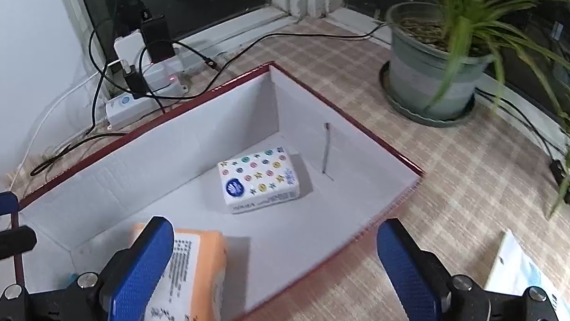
### For a two-finger grasp, how wide is the box at pixel (261, 179)?
73mm

### Along the viewing direction, how far away is the box at pixel (261, 179)?
283mm

### what depth is the potted plant at pixel (461, 24) at
220mm

